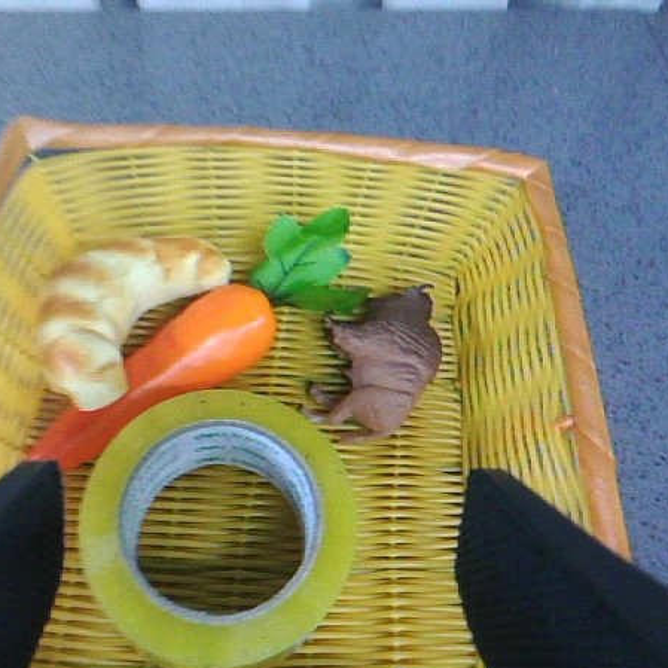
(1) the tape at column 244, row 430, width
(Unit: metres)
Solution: 0.111
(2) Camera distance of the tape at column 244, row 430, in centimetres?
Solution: 31.7
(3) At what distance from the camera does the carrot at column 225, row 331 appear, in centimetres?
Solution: 35.0
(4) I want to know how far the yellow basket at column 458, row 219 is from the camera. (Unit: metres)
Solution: 0.402
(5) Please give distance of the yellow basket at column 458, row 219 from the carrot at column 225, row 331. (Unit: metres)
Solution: 0.149
